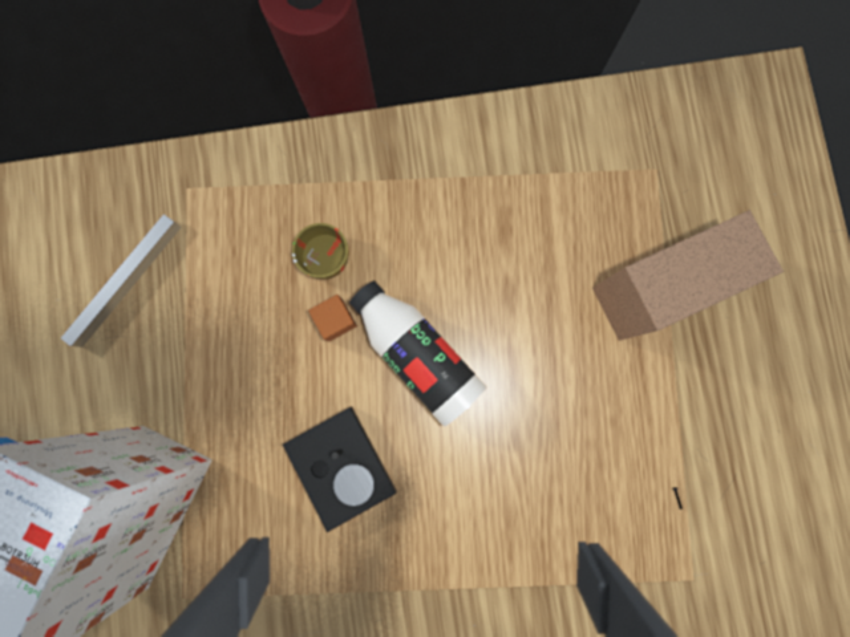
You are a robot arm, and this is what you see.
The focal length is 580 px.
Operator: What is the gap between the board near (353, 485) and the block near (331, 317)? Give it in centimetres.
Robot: About 6cm.
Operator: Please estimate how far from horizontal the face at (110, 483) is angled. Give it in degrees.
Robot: About 90°.
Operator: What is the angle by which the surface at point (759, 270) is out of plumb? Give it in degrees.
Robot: About 90°.
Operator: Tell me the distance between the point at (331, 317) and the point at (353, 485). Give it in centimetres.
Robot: About 14cm.
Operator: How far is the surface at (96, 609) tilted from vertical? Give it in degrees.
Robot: About 0°.
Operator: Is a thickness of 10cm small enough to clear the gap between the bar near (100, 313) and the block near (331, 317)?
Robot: Yes.
